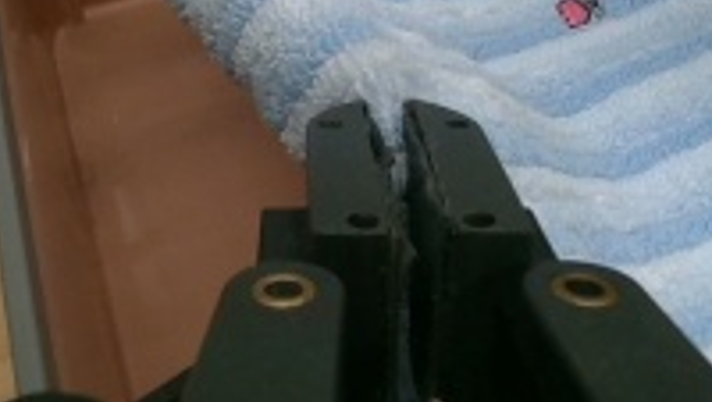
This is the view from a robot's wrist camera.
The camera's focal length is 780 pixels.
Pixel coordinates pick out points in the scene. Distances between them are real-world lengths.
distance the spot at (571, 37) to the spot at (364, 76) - 7.4 cm
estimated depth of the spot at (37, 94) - 20.9 cm
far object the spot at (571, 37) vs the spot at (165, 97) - the spot at (165, 97)
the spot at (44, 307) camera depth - 13.0 cm
